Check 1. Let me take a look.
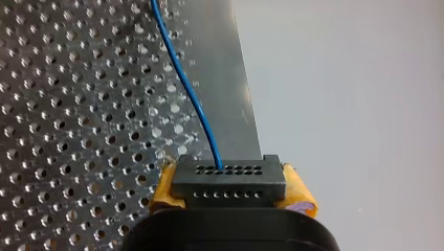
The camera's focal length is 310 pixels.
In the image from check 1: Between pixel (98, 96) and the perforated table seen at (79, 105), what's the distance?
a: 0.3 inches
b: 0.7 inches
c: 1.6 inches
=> b
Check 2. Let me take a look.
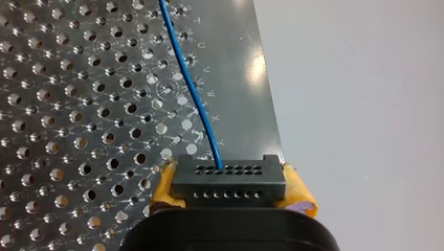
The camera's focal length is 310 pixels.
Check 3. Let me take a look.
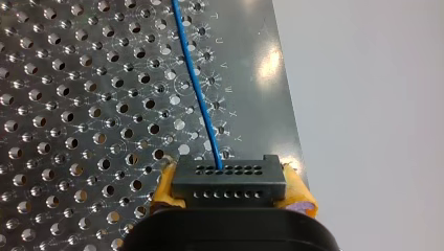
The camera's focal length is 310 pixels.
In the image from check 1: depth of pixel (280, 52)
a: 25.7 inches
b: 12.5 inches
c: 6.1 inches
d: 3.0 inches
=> b
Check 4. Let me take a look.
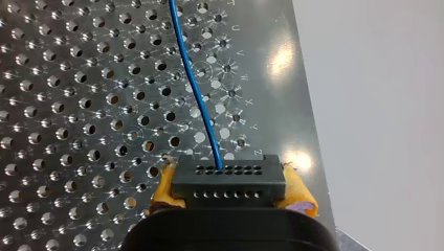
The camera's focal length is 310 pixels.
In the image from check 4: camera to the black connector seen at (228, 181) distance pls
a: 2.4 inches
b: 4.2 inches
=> b
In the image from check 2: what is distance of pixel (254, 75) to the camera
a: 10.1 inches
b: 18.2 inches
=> a
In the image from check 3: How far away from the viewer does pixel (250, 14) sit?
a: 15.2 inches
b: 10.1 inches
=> b
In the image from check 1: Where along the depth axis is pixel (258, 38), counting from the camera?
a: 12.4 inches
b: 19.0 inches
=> a
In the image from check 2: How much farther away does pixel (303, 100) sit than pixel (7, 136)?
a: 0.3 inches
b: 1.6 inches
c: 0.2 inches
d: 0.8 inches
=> b
